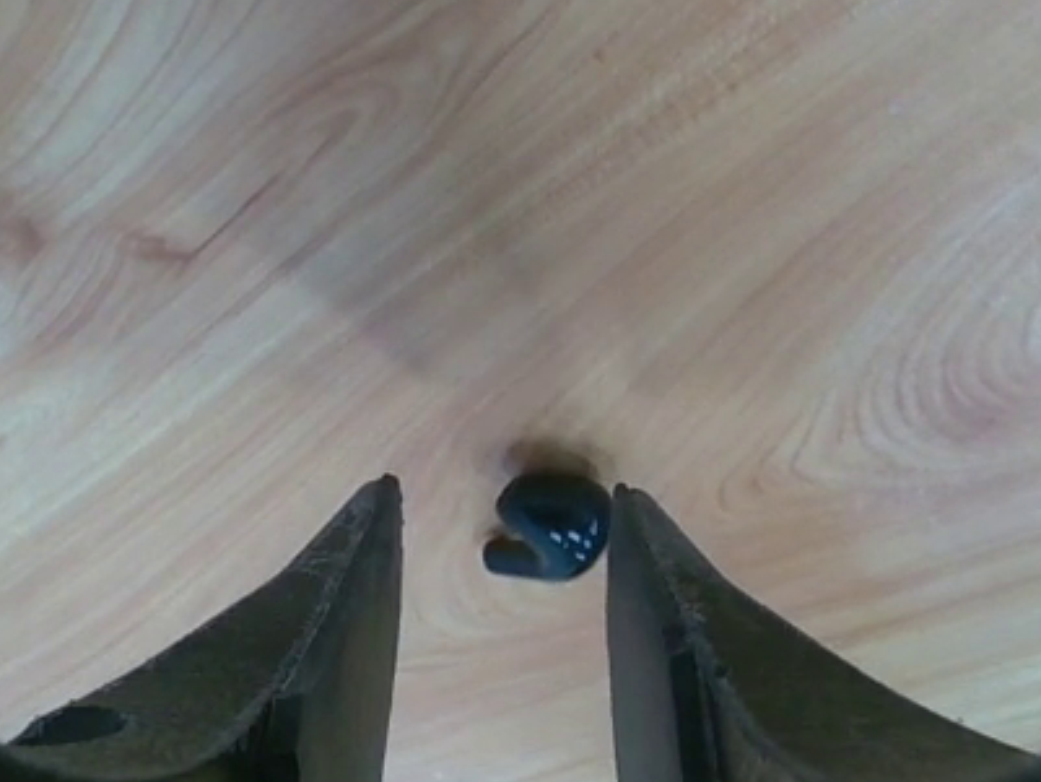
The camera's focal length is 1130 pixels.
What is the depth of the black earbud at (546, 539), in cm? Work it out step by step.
True span: about 1.8 cm
Endpoints: (546, 474), (546, 580)
Span in the image = 580 - 474 = 106 px
Depth = focal length * true span / span in the image = 1130 * 1.8 / 106 = 19.2 cm
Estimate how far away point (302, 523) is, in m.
0.20
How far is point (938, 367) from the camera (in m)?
0.15
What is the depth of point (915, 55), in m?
0.12
